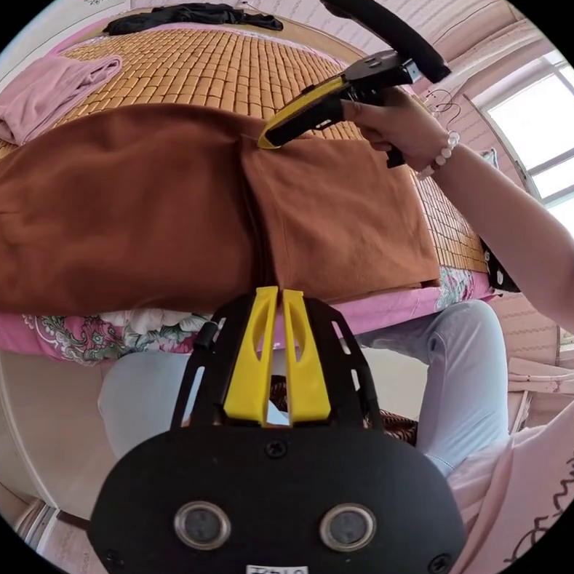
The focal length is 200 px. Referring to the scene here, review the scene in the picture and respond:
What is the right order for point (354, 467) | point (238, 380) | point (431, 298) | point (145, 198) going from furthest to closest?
point (431, 298) → point (145, 198) → point (238, 380) → point (354, 467)

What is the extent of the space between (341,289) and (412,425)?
1.329ft

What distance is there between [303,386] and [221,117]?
312 millimetres

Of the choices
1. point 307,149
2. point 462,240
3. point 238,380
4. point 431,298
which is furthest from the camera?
point 462,240

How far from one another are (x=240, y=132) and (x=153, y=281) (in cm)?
21.8

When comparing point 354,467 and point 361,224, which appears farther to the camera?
point 361,224

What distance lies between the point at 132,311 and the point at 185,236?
9.4cm

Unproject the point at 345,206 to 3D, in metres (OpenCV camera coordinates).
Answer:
(0.076, -0.106, 0.251)

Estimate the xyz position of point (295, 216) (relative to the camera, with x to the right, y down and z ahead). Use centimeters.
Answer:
(0.9, -7.6, 21.3)

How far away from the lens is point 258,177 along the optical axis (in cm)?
20.5

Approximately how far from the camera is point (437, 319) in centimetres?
45.7

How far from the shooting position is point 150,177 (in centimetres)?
16.8

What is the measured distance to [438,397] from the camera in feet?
1.033

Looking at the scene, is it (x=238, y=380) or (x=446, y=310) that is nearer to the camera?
(x=238, y=380)

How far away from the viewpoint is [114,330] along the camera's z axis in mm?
166

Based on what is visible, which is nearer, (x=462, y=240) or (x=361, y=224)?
(x=361, y=224)

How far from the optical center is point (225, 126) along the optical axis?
0.215 meters

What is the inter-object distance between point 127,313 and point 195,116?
0.841 feet

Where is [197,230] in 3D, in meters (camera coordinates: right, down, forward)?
(-0.085, -0.054, 0.180)

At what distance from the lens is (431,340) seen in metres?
0.449

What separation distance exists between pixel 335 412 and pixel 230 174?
237 millimetres

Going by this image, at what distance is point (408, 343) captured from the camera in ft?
1.753

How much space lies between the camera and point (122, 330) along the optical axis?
0.170m
